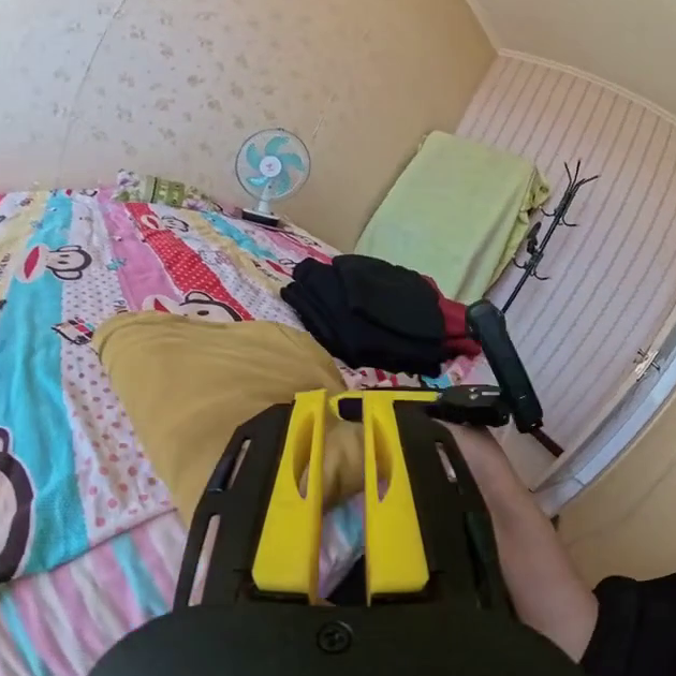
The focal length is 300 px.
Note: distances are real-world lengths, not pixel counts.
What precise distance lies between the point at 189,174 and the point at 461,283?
200.7 cm

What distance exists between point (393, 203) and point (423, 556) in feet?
9.58

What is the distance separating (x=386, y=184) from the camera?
263.7cm

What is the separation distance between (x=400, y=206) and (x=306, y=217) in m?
0.86

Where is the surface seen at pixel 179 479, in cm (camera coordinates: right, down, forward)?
(-14.3, 11.8, 22.8)

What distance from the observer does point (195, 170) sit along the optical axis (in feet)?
5.23

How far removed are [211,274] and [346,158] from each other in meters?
1.94

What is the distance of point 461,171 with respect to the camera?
2.32m

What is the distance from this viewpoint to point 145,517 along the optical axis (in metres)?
0.20

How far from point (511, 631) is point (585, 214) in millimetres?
3121

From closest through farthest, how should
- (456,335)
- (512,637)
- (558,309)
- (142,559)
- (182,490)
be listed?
1. (512,637)
2. (142,559)
3. (182,490)
4. (456,335)
5. (558,309)

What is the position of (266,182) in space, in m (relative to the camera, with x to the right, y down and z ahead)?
(-0.413, -0.918, 1.671)

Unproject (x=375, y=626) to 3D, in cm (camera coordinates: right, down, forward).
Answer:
(0.6, 5.1, 3.8)

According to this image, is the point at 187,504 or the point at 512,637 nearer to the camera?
the point at 512,637

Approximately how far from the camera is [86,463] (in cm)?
21.9

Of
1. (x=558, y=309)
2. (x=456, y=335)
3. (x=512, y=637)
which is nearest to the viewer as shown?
(x=512, y=637)

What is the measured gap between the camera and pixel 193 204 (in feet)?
4.86

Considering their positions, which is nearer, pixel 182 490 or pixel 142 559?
pixel 142 559

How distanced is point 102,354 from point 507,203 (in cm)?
262.4

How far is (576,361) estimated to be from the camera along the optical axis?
2107 millimetres

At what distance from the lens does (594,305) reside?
201.3 cm

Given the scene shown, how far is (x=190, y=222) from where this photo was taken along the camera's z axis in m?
1.24

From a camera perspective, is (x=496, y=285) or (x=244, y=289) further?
(x=496, y=285)
